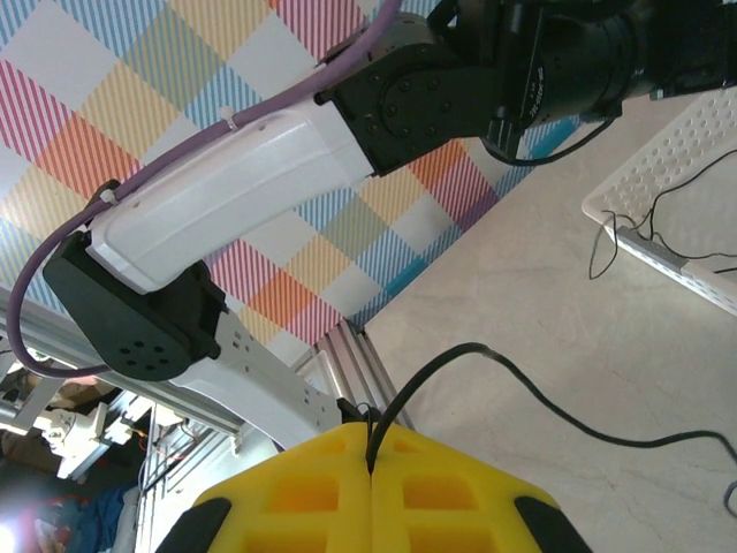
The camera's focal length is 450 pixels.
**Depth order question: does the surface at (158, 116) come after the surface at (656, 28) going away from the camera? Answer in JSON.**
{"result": true}

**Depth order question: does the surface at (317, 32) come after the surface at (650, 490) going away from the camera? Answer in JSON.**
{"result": true}

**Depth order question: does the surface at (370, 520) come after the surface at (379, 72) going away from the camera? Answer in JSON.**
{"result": false}

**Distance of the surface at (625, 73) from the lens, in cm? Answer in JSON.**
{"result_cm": 24.4}

